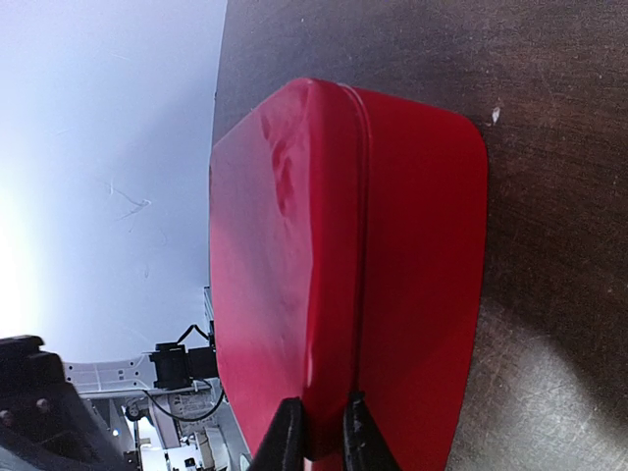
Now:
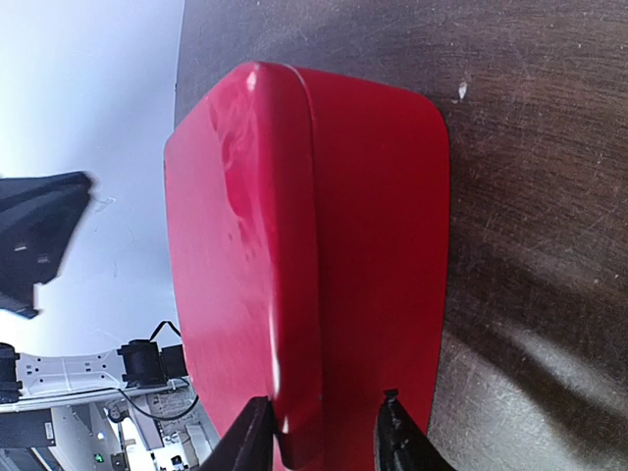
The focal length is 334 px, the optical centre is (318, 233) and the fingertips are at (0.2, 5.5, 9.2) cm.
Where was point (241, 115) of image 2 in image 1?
[294, 126]
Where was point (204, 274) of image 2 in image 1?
[244, 272]
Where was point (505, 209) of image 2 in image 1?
[531, 224]
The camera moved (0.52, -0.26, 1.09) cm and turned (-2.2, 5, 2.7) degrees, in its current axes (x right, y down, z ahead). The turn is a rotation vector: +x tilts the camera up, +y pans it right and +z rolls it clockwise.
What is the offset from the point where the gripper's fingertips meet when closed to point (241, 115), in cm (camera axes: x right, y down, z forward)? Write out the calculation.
Same point in image 1: (294, 126)
Lens distortion: too large to triangulate
Depth by eye ≈ 7.4 cm
Right of the camera ≈ -1.8 cm
Down from the camera ≈ -2.8 cm
Offset = (right, down, depth) − fingertips = (-1.8, -2.8, 7.4) − (0.2, 5.5, 9.2) = (-2.0, -8.3, -1.8) cm
Between the fingers? no
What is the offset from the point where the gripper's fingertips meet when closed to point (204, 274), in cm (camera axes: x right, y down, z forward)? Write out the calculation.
Same point in image 1: (244, 272)
Lens distortion: too large to triangulate
Depth by eye ≈ 12.9 cm
Right of the camera ≈ -4.6 cm
Down from the camera ≈ 1.7 cm
Offset = (right, down, depth) − fingertips = (-4.6, 1.7, 12.9) − (0.2, 5.5, 9.2) = (-4.8, -3.8, 3.7) cm
Between the fingers? no
